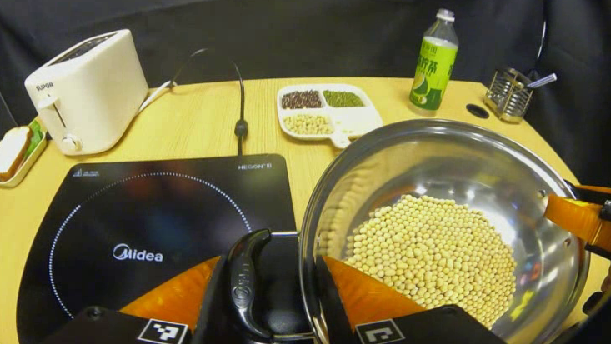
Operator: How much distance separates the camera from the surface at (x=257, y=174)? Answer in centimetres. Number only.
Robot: 25.1
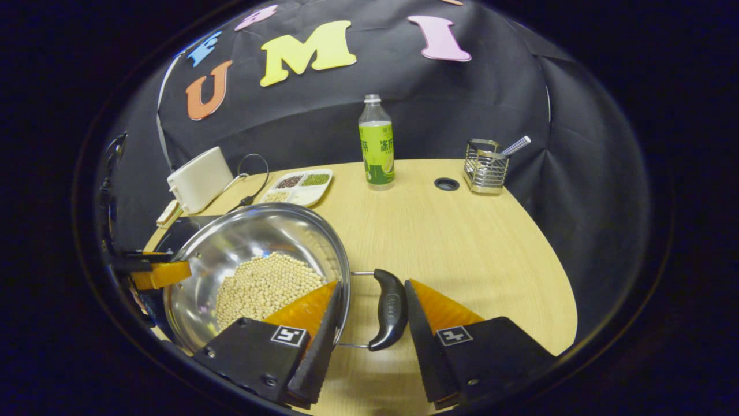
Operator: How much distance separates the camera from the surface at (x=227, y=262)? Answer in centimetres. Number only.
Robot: 20.4
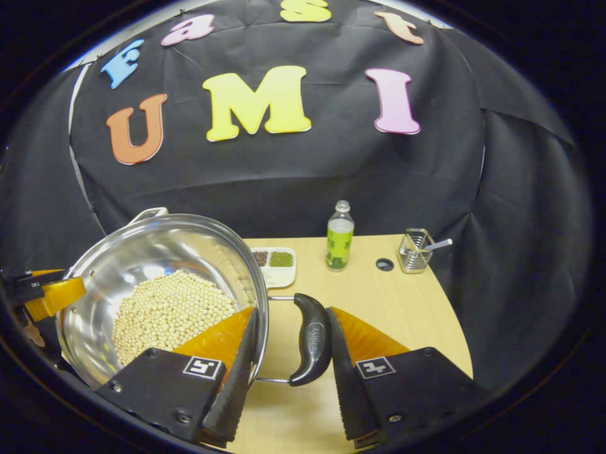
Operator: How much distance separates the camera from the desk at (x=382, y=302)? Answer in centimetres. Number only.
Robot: 42.4
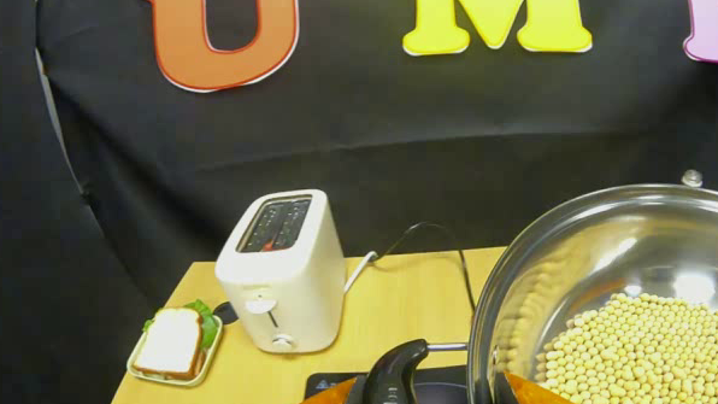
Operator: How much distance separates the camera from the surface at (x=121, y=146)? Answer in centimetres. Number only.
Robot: 65.0
